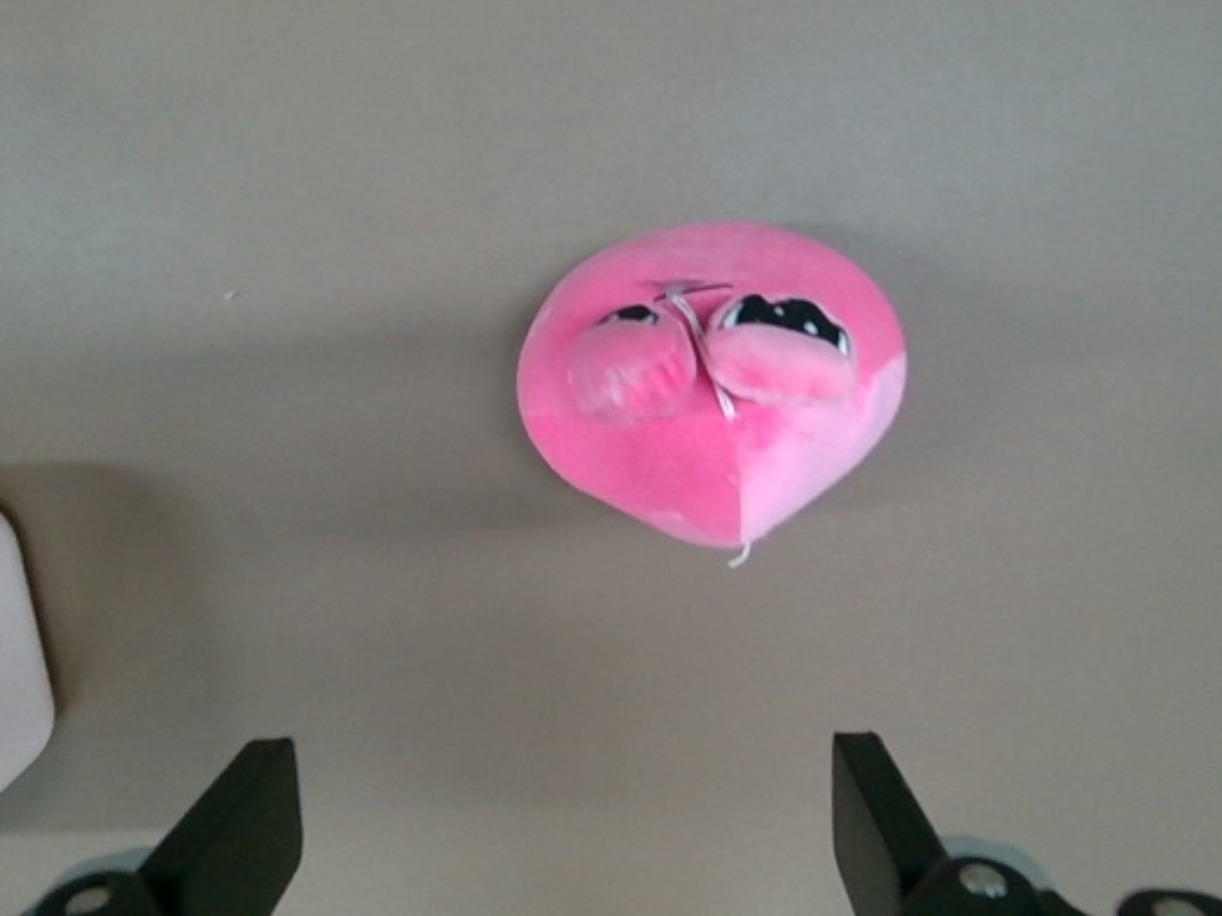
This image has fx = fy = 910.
Question: Suppose a half-photo thumbnail must exclude the black-and-white spotted eye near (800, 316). Which half, left or right, should it show?
Answer: left

Question: If the black-and-white spotted eye were dragged vertically to the bottom of the photo, would the bottom-left quarter contain it?
Answer: no

